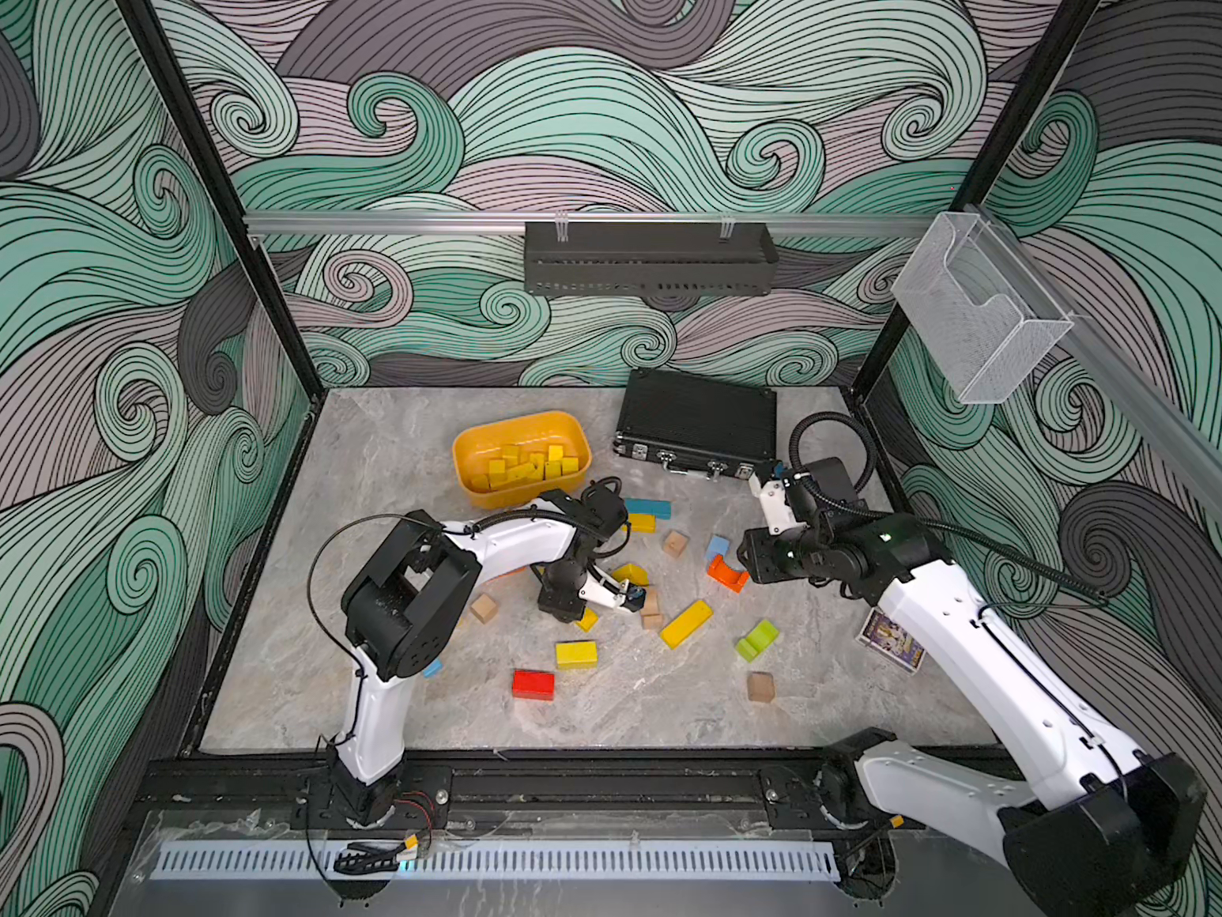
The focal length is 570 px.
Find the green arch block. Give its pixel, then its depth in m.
(763, 636), 0.876 m
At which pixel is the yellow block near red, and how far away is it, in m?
(570, 655), 0.840 m
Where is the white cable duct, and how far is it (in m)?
(763, 859), 0.714 m
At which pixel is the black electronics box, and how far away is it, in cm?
(670, 420), 112.1 cm
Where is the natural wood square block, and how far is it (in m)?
(674, 543), 0.973 m
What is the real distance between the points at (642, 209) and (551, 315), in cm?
27.7
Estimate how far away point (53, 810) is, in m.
0.64
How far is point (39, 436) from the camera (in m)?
0.62
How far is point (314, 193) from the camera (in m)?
0.96
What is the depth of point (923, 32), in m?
0.77
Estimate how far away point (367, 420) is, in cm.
118.6
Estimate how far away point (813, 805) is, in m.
0.74
